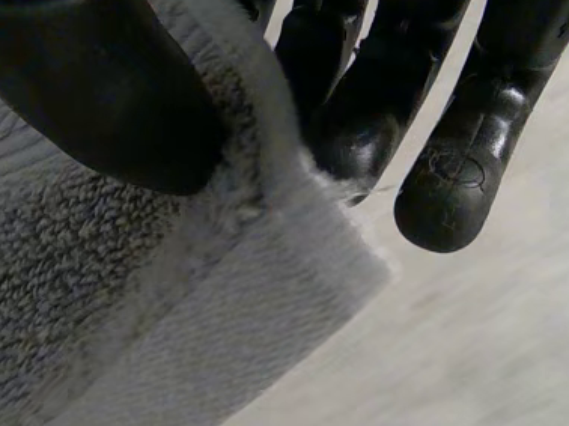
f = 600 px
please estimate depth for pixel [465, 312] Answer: 0.544 meters
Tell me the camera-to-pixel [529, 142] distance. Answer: 0.579 meters
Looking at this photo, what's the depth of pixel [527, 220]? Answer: 0.569 meters
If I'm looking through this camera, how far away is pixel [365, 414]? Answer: 0.512 meters
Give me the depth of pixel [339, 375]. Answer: 0.516 meters
